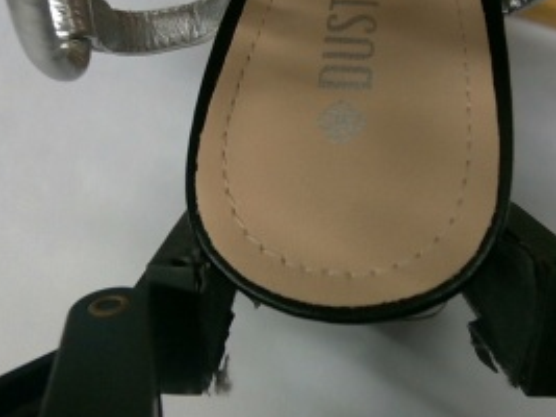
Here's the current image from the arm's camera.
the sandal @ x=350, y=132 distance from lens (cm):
7
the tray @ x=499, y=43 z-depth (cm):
not in view
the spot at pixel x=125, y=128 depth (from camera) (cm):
16
